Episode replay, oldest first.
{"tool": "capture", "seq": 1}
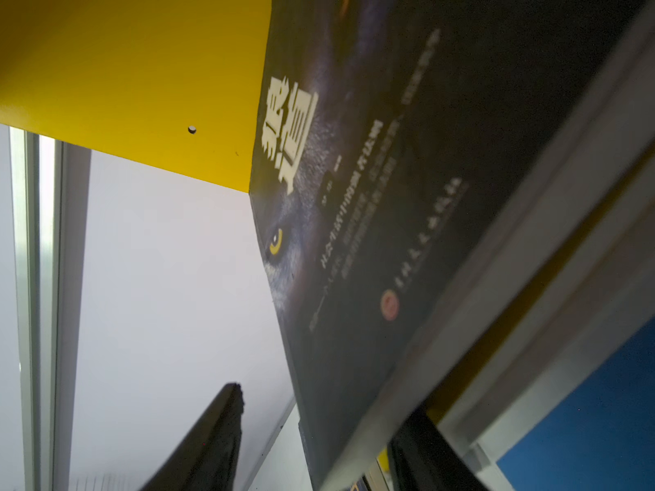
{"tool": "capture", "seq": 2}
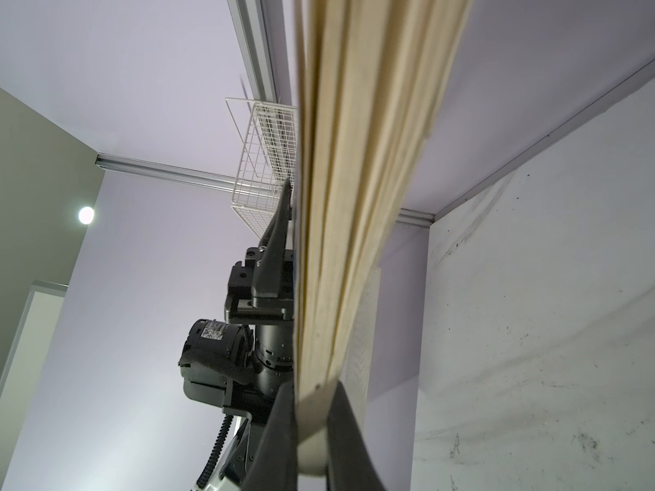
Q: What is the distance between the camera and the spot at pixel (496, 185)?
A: 47.4 centimetres.
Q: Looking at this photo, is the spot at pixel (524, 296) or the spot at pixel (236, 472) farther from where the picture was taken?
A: The spot at pixel (524, 296).
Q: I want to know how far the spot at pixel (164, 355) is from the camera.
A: 68.8 centimetres.
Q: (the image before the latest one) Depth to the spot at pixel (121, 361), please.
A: 38.3 centimetres.
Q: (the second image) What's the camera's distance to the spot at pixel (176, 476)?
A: 65.0 centimetres.
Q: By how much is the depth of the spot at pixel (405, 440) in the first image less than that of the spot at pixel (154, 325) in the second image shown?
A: 62.2 centimetres.
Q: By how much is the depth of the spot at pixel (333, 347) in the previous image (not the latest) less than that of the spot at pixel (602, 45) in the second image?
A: 19.8 centimetres.
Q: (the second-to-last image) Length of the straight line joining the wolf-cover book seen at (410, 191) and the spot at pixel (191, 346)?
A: 45.3 centimetres.
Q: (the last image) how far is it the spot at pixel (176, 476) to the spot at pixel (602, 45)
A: 101.1 centimetres.
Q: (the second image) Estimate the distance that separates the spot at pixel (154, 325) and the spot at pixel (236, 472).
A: 57.3 centimetres.
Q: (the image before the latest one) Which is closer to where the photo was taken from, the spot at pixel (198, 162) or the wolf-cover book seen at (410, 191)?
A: The wolf-cover book seen at (410, 191).
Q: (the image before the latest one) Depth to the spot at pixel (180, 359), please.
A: 42.5 centimetres.
